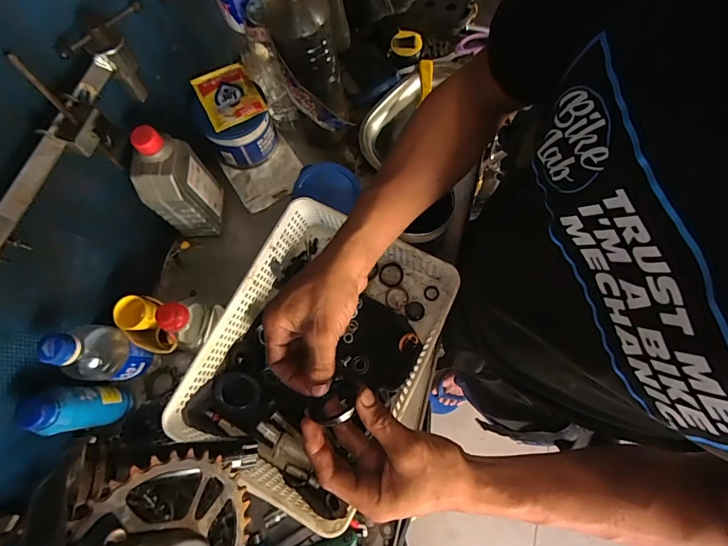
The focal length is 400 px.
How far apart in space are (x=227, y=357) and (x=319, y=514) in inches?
8.76

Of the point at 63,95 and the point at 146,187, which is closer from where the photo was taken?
the point at 63,95

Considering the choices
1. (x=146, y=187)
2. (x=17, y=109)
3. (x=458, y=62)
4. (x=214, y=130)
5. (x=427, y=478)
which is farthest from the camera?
(x=458, y=62)

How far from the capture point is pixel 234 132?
571 mm

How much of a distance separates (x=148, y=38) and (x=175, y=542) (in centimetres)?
52.1

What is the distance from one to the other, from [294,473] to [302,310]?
26.0 cm

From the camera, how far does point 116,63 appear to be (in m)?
0.42

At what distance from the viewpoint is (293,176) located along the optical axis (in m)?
0.65

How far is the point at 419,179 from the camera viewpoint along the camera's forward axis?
39.3cm

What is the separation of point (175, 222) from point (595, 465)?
56.1 cm

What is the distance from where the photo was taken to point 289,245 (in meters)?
0.57

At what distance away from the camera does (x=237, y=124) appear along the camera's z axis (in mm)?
569

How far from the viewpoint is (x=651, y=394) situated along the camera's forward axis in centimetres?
24.0

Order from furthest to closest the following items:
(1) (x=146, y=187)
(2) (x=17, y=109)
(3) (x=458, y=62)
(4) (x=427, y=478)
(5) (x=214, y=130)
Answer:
(3) (x=458, y=62)
(5) (x=214, y=130)
(1) (x=146, y=187)
(2) (x=17, y=109)
(4) (x=427, y=478)

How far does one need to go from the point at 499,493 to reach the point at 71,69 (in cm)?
55.5

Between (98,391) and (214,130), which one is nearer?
(98,391)

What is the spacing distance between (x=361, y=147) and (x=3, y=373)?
20.01 inches

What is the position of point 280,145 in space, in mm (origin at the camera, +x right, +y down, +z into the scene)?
(-137, -212, 666)

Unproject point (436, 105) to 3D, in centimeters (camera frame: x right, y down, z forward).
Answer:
(7.3, -16.8, 39.8)

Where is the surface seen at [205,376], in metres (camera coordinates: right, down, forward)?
(-0.199, 0.129, 0.521)

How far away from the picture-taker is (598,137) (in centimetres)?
21.8

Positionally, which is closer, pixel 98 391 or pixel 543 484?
pixel 543 484

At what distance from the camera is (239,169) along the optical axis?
64.7 centimetres
